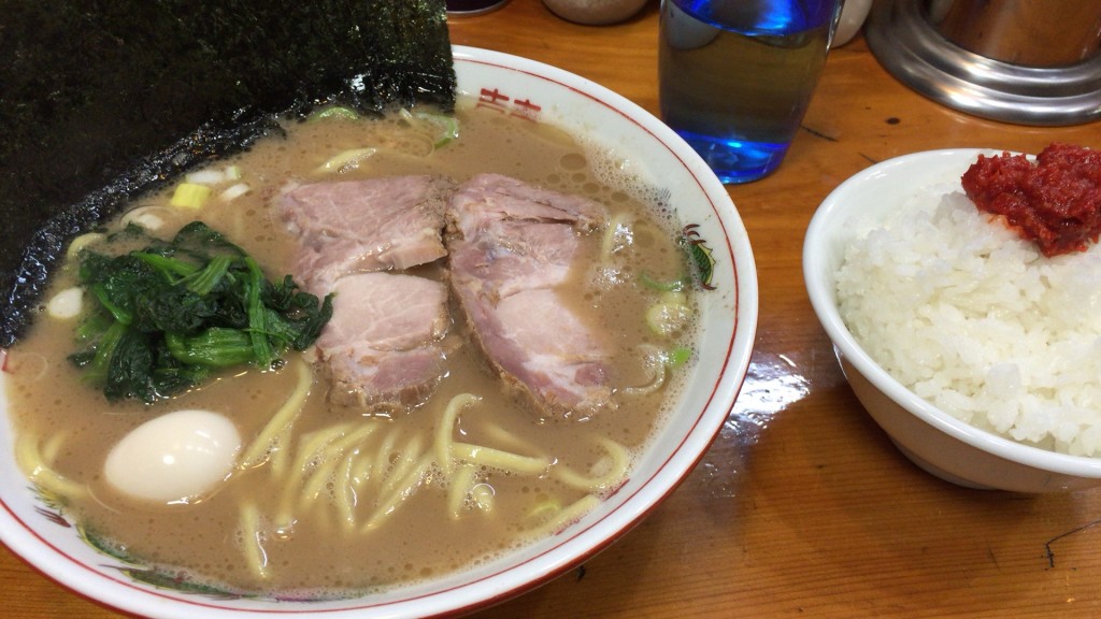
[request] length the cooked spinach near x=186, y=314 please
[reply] Roughly 0.077 m.
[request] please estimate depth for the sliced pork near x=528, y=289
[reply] It's 0.305 m away.
